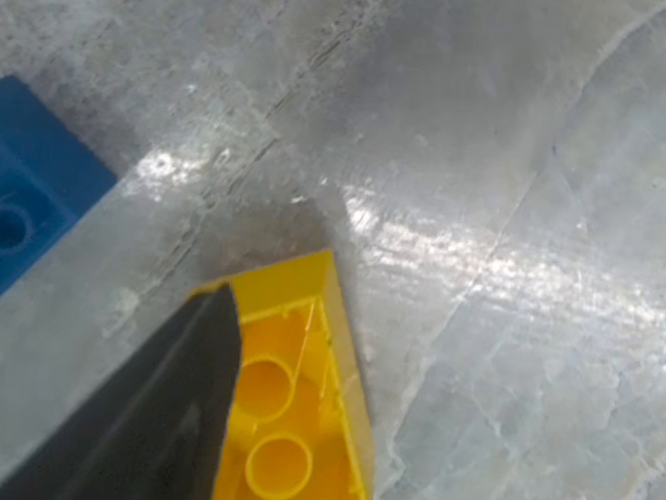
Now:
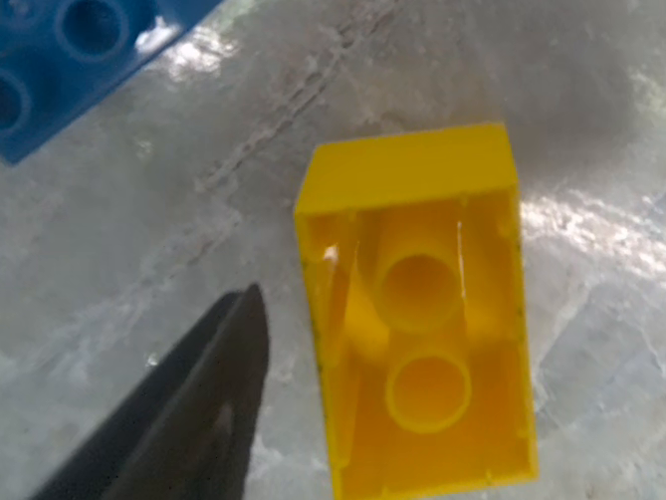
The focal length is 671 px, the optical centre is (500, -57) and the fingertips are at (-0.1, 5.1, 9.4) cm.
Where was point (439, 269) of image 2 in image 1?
[277, 370]
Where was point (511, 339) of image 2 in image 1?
[340, 424]
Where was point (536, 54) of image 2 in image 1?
[356, 191]
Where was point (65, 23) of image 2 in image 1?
out of view
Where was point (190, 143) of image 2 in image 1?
[98, 300]
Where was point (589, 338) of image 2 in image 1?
[431, 410]
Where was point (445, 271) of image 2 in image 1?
[281, 371]
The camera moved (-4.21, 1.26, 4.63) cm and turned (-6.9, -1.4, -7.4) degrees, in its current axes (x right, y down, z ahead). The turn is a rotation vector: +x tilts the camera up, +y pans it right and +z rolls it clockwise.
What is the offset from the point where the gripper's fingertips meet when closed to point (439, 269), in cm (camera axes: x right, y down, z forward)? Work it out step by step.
Same point in image 1: (277, 370)
Lens distortion: small
Corrected for the turn = (277, 370) rotated by (6.9, 1.4, 7.4) degrees = (264, 233)
Parallax in x = 264 - 439 = -175 px
Pixels from centre = 264 - 500 = -236 px
Depth = (focal length × move right - pixels from centre × move ahead) / parallax = (671 × (-4.21) - (-236) × 4.63) / (-175) = (-2824.91 - (-1092.68)) / (-175) = -1732.23 / (-175) = 9.9 cm
Right of the camera ≈ -0.9 cm
Down from the camera ≈ 4.5 cm
From the fingertips = (right, down, depth) - fingertips = (-0.9, 4.5, 9.9) - (-0.1, 5.1, 9.4) = (-0.8, -0.6, 0.5) cm
If I closed now, would that point be between the fingertips? maybe
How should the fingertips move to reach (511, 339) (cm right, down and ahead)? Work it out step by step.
Same point in image 1: (340, 424)
Lens distortion: small
Corrected for the turn = (340, 424) rotated by (6.9, 1.4, 7.4) degrees = (317, 288)
Parallax in x = 317 - 511 = -194 px
Pixels from centre = 317 - 500 = -183 px
Depth = (focal length × move right - pixels from centre × move ahead) / parallax = (671 × (-4.21) - (-183) × 4.63) / (-194) = (-2824.91 - (-847.29)) / (-194) = -1977.62 / (-194) = 10.2 cm
Right of the camera ≈ 0.2 cm
Down from the camera ≈ 5.6 cm
From the fingertips = (right, down, depth) - fingertips = (0.2, 5.6, 10.2) - (-0.1, 5.1, 9.4) = (0.3, 0.5, 0.8) cm
If I closed now, would that point be between the fingertips? yes
